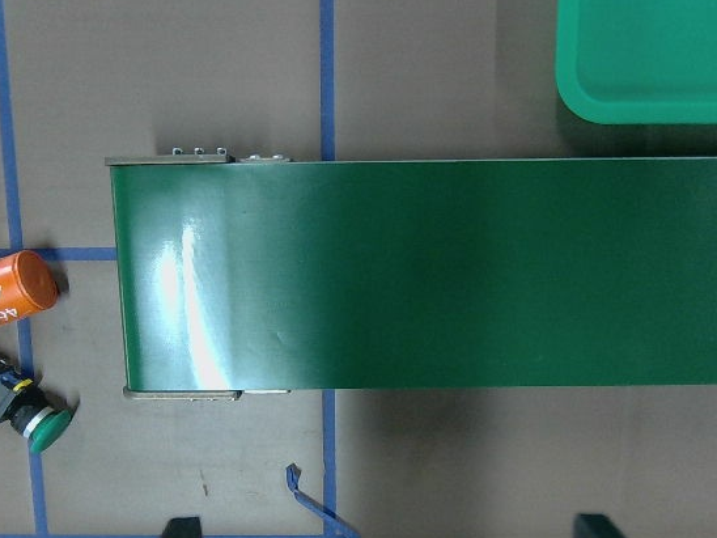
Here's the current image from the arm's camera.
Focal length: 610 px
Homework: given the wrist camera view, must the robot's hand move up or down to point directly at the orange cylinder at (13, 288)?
up
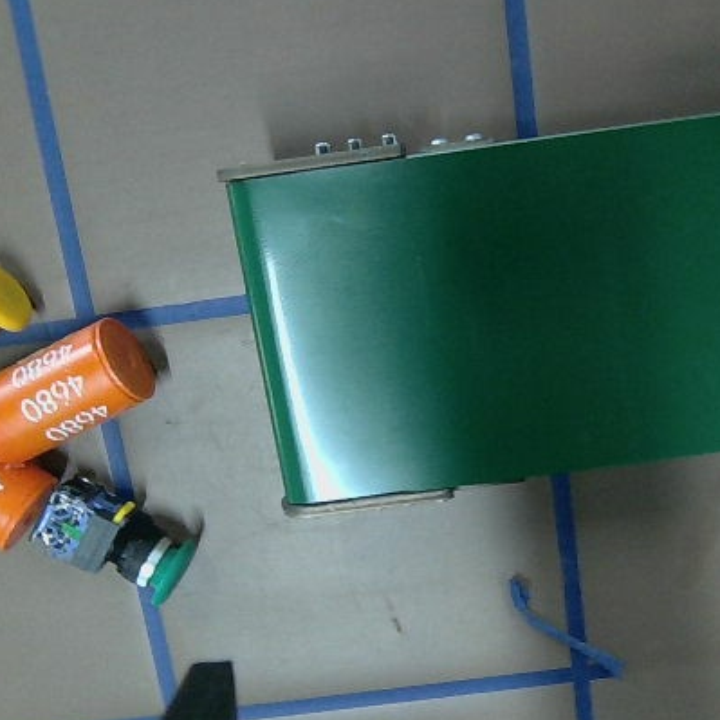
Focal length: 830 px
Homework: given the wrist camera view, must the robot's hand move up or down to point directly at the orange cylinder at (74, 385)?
up
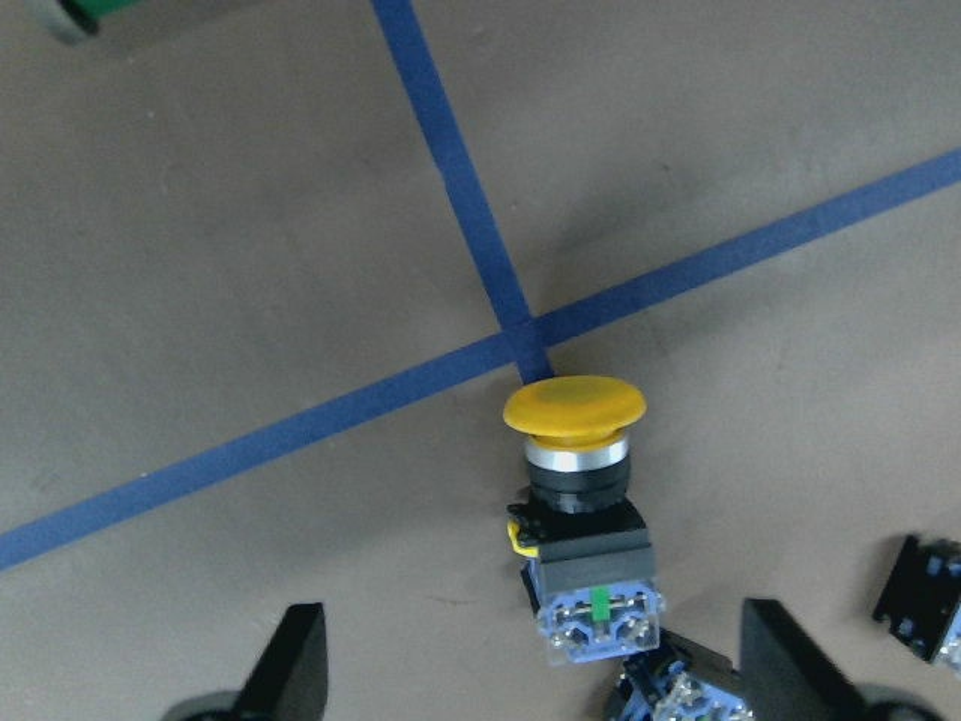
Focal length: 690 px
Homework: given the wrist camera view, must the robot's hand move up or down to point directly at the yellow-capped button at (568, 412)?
up
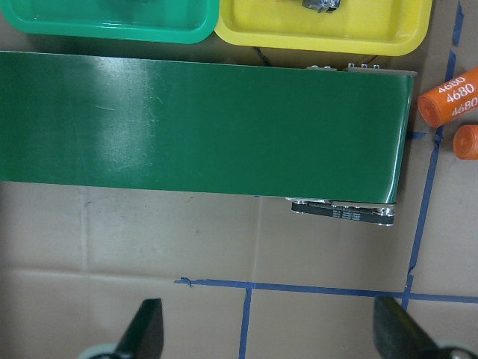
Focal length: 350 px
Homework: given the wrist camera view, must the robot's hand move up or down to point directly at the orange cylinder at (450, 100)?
up
